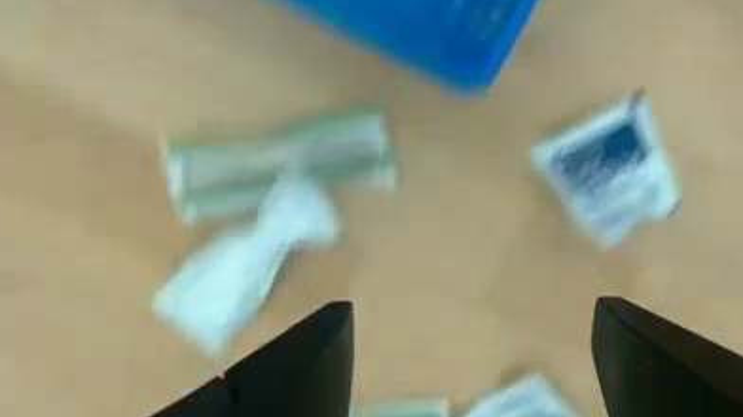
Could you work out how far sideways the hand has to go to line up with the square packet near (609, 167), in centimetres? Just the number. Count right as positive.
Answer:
+6.4
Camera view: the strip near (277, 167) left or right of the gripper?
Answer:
left
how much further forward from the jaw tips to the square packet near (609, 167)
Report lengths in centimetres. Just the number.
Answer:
13.7
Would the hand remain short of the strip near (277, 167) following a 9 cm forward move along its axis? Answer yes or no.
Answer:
yes
